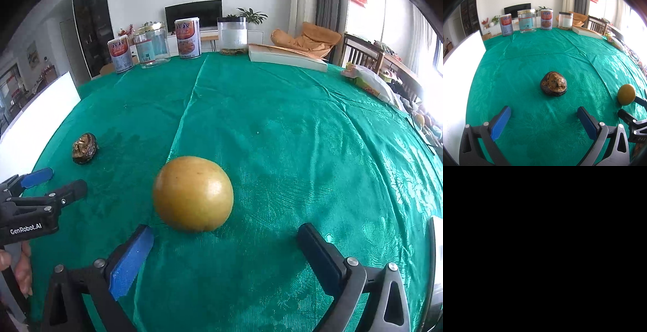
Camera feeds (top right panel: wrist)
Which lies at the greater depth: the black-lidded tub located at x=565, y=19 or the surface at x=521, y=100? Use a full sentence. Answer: Of the black-lidded tub located at x=565, y=19 and the surface at x=521, y=100, the more remote from the camera is the black-lidded tub located at x=565, y=19.
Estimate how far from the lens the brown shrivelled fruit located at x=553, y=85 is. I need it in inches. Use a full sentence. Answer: In this image, the depth of the brown shrivelled fruit located at x=553, y=85 is roughly 4.4 inches.
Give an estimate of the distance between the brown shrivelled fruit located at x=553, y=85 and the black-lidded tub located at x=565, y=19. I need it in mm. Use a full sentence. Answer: The segment joining the brown shrivelled fruit located at x=553, y=85 and the black-lidded tub located at x=565, y=19 has a length of 431 millimeters.
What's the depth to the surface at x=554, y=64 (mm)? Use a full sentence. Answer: The camera sees the surface at x=554, y=64 at a depth of 172 millimeters.
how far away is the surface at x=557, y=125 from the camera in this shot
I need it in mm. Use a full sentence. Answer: Seen from the camera, the surface at x=557, y=125 lies at a depth of 98 millimeters.
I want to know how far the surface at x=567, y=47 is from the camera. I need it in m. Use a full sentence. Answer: The camera is separated from the surface at x=567, y=47 by 0.229 meters.
